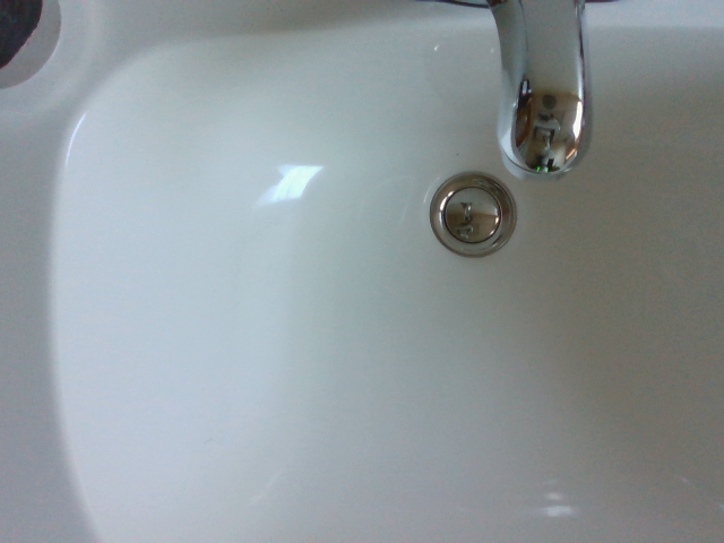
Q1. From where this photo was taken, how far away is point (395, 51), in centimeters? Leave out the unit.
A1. 32.2

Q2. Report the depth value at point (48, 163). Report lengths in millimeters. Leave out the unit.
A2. 307

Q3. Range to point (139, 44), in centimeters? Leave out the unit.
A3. 30.7

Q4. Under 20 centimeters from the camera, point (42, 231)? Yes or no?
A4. No

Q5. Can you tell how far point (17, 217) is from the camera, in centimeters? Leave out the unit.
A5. 30.7

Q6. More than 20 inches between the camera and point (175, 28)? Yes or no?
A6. No

